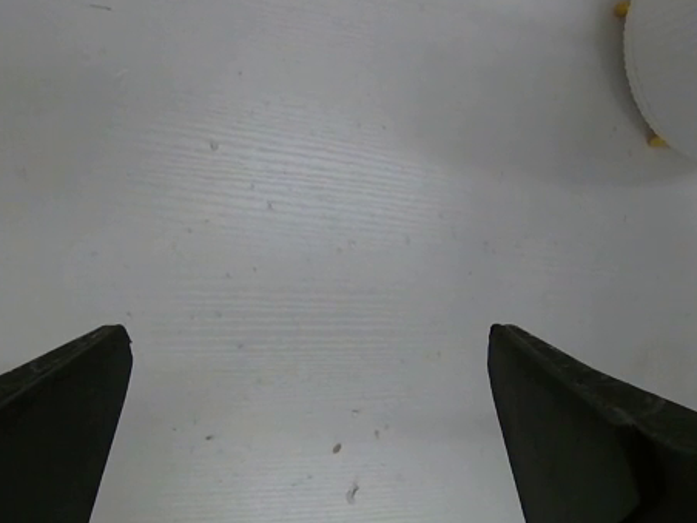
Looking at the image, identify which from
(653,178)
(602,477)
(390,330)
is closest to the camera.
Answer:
(602,477)

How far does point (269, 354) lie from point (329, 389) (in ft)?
0.130

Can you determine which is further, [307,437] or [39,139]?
[307,437]

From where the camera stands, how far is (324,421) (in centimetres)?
32.6

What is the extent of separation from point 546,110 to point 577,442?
0.320 m

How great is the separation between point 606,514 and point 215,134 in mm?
261

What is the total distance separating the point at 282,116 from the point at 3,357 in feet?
0.587

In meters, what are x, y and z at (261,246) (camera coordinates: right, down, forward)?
(-0.046, -0.008, 0.313)

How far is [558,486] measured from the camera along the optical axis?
10.6 centimetres

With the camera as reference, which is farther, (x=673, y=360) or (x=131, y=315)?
(x=673, y=360)

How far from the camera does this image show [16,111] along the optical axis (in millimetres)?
271

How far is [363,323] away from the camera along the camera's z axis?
33.5 cm

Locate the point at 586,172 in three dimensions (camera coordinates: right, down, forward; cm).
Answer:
(15.3, -5.7, 39.3)

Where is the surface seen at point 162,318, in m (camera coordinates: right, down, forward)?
(-0.092, 0.028, 0.295)

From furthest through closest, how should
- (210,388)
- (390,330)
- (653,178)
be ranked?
(653,178), (390,330), (210,388)

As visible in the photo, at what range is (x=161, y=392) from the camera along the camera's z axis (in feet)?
0.965

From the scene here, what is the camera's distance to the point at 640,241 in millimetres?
410

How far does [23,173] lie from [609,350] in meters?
0.360

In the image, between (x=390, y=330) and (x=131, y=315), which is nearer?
(x=131, y=315)

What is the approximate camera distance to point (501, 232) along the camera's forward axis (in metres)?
0.368

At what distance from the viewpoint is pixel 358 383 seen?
0.333 meters

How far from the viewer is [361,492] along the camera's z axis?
334 millimetres

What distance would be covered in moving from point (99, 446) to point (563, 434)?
0.096 metres
